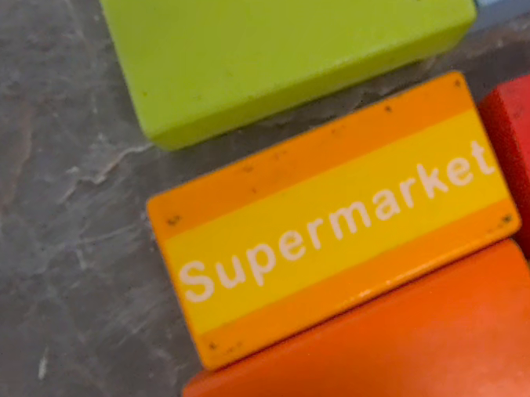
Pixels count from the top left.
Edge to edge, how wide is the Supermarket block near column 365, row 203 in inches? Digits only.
1.1
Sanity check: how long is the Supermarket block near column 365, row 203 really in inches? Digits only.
2.2
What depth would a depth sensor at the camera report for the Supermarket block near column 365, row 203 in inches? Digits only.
3.5
